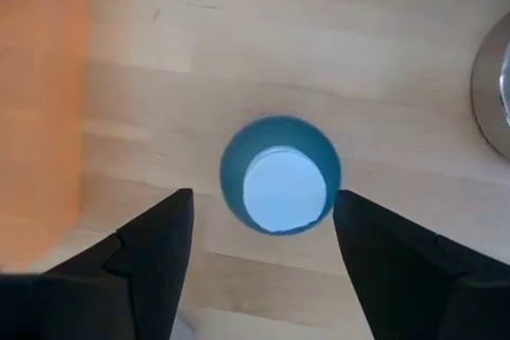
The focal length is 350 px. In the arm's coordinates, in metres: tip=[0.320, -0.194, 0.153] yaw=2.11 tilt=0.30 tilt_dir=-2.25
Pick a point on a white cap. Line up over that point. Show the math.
White cap: pixel (280, 176)
Spot straight below the gripper: (268, 199)
Offset right in the picture ≈ 0.003 m
Offset up in the picture ≈ 0.007 m
Picture right, in the arm's axes = (cos(yaw), sin(yaw)) = (cos(2.11), sin(2.11)) = (-0.513, 0.858)
Picture up, in the arm's axes = (-sin(yaw), cos(yaw)) = (-0.858, -0.513)
Move = offset right × picture right + offset up × picture up = 0.003 × (-0.513, 0.858) + 0.007 × (-0.858, -0.513) = (-0.008, -0.001) m
New position = tip + move = (0.320, -0.194) + (-0.008, -0.001) = (0.312, -0.195) m
Length of the move = √((-0.008)² + (-0.001)²) = 0.008 m
Lined up already (within 0.02 m)? 0.008 < 0.02, so yes
